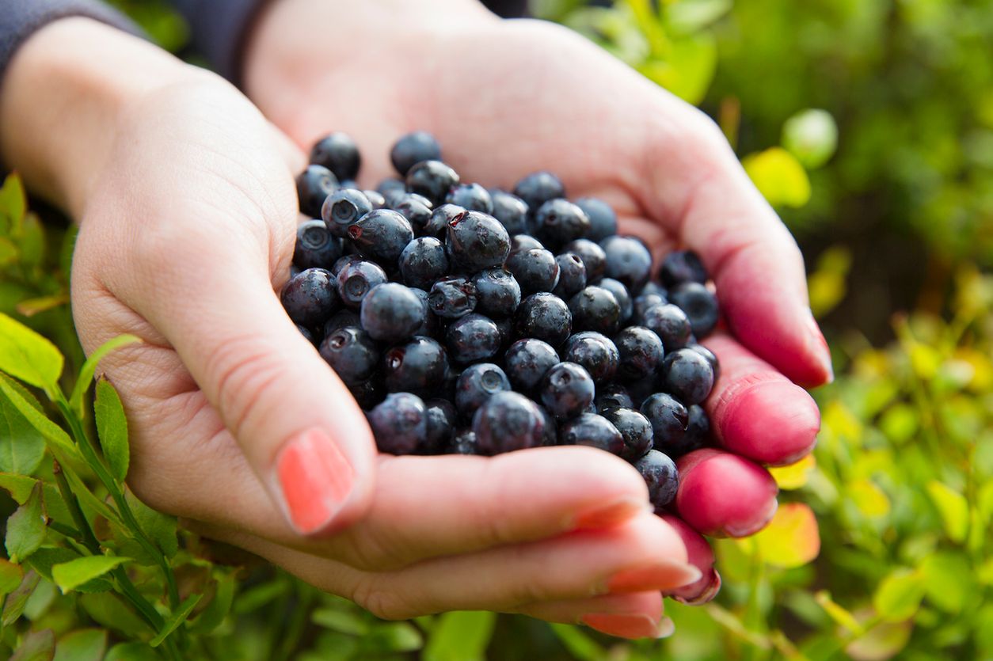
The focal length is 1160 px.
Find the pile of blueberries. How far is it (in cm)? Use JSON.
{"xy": [500, 316], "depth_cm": 17.2}
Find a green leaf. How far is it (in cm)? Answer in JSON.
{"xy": [112, 429], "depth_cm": 13.9}
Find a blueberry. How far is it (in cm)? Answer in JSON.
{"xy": [507, 423], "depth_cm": 14.8}
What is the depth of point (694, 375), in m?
0.174
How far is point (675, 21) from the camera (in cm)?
21.9
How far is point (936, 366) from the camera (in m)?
0.217
